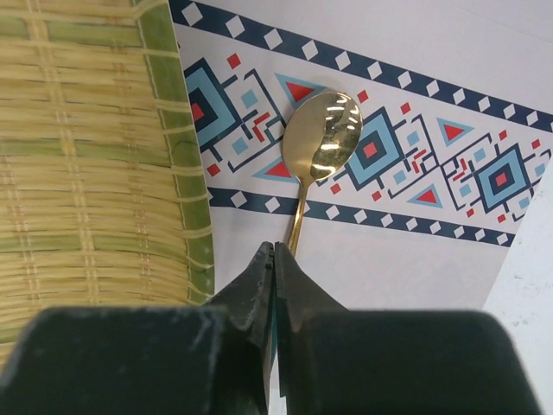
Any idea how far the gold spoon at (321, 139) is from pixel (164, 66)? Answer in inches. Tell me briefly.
I'd say 2.8 inches.
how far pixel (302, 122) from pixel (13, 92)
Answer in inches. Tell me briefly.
Roughly 4.5 inches in a straight line.
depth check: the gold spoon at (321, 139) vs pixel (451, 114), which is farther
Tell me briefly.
Pixel (451, 114).
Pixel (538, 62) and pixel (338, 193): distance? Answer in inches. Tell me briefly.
It comes to 5.4 inches.
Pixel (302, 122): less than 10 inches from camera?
Yes.
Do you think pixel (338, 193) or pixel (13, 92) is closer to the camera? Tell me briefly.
Should be pixel (13, 92).
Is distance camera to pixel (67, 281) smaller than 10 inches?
Yes.
